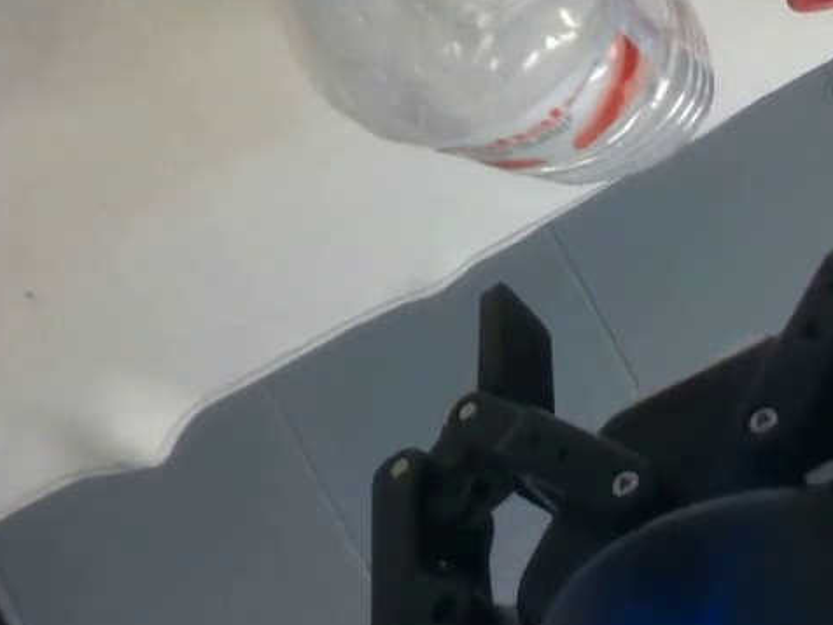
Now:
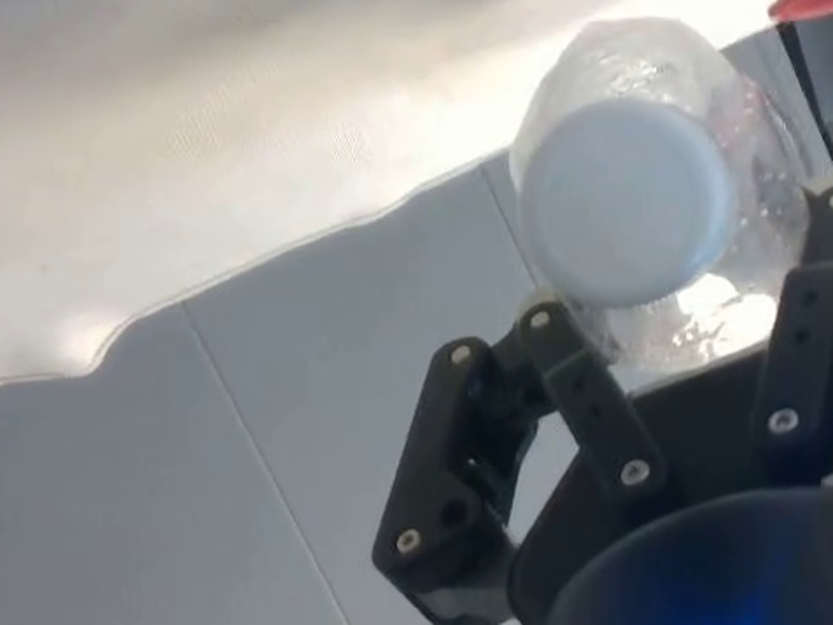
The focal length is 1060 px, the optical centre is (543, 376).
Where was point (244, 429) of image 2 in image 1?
[345, 538]
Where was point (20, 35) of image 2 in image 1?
out of view
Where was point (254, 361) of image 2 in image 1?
[353, 468]
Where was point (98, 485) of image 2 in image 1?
[207, 603]
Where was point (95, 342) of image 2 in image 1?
[159, 428]
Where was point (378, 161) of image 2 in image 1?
[390, 191]
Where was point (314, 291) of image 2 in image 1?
[407, 394]
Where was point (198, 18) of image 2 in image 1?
out of view
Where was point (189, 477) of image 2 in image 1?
[294, 590]
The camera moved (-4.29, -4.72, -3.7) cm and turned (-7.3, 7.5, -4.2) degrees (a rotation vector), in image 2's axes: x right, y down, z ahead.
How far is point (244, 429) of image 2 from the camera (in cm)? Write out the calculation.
In image 1: (345, 538)
Lens distortion: small
Corrected for the turn = (345, 538) rotated by (7.3, -7.5, 4.2) degrees = (193, 384)
Parallax in x = 193 - 244 = -51 px
Pixels from centre = 193 - 543 = -350 px
Depth = (focal length · move right - pixels from centre · move ahead) / parallax = (1060 · (-4.29) - (-350) · (-3.7)) / (-51) = (-4547.4 - 1295) / (-51) = -5842.4 / (-51) = 114.6 cm
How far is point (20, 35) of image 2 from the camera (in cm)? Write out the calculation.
In image 1: out of view, so can't triangulate
Estimated depth ≈ 15.5 cm
